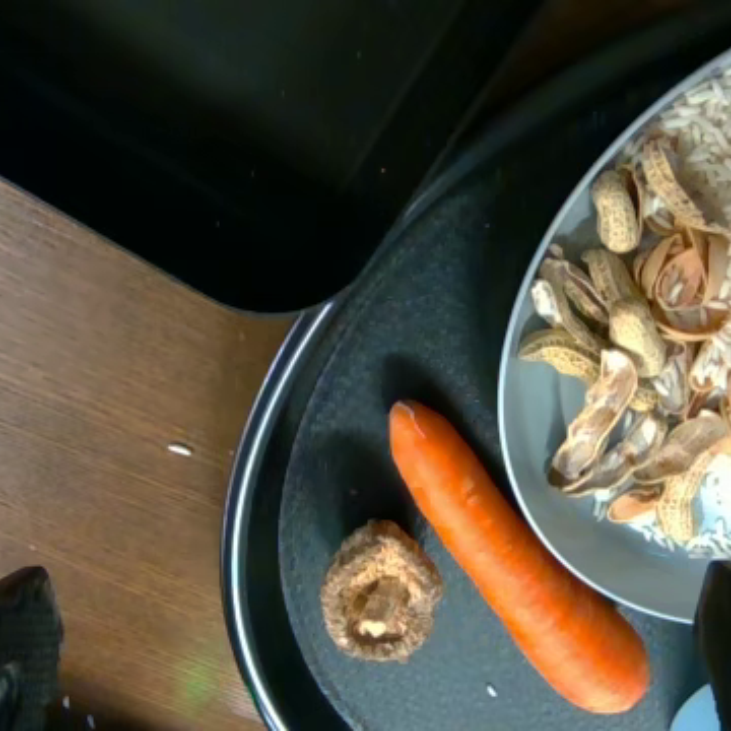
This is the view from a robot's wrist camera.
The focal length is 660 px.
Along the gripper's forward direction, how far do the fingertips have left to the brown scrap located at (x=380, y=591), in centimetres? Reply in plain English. Looking down the gripper's axis, the fingertips are behind the brown scrap located at (x=380, y=591) by 8.0 centimetres.
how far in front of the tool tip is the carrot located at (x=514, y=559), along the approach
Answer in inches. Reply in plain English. Looking down the gripper's axis, the fingertips are behind the carrot located at (x=514, y=559) by 3.1 inches.
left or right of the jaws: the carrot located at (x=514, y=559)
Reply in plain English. With the gripper as reference, the carrot located at (x=514, y=559) sits to the right.
